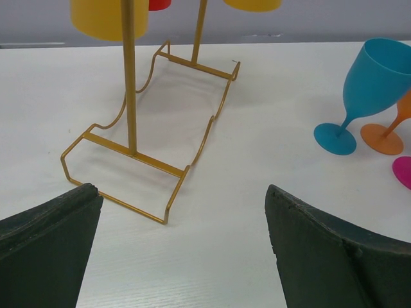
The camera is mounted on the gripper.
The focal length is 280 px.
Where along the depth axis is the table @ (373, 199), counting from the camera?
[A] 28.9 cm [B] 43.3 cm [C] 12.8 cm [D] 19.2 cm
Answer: B
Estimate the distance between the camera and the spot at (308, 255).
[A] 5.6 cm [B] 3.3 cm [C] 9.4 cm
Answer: C
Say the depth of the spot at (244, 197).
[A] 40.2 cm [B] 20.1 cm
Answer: A
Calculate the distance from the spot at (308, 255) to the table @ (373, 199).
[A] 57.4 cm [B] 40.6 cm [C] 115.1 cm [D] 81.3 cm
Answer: B
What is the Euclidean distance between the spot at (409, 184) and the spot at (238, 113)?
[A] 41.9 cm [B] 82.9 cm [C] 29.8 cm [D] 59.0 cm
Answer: C
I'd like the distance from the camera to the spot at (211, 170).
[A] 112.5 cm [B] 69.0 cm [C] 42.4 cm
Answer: C
